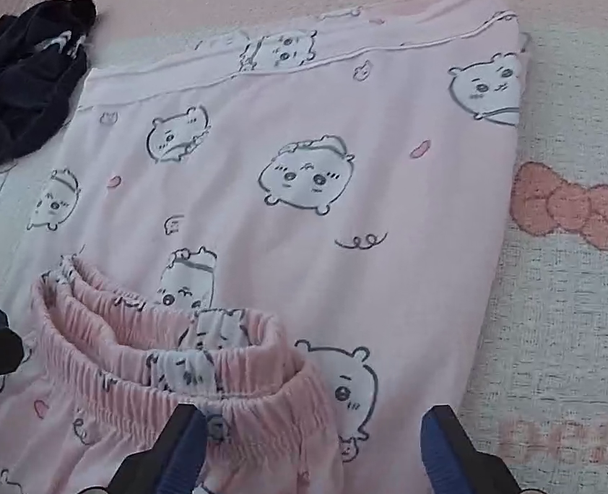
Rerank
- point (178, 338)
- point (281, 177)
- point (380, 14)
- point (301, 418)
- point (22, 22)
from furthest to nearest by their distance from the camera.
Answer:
point (22, 22) > point (380, 14) > point (281, 177) > point (178, 338) > point (301, 418)

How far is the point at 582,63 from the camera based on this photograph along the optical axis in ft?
0.594

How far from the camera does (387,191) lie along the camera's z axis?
169 mm

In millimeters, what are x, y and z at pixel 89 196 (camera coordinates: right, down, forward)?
(-120, -31, 230)

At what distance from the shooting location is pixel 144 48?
11.84 inches

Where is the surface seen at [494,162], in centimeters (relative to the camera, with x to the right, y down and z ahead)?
(7.2, -3.4, 15.7)

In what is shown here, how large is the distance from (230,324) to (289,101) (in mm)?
119

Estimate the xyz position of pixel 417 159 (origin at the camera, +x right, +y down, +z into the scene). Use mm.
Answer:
(44, -35, 168)

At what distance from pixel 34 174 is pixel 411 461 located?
297 millimetres

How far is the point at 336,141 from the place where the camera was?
190 mm

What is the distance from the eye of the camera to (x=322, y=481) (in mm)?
119

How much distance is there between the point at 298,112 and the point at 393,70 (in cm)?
5.0

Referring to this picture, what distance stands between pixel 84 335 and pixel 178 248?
2.17 inches

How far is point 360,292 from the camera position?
153 mm

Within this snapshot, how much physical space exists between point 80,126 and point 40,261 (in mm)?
97

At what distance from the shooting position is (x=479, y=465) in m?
0.079

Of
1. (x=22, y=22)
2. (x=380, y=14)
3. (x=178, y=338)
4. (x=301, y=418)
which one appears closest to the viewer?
(x=301, y=418)

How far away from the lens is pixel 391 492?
120 mm

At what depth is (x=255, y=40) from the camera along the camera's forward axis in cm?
25.0

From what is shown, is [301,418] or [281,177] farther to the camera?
[281,177]

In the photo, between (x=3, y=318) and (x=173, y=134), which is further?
(x=173, y=134)

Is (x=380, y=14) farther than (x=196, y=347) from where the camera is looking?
Yes

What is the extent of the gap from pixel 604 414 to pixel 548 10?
0.218 meters
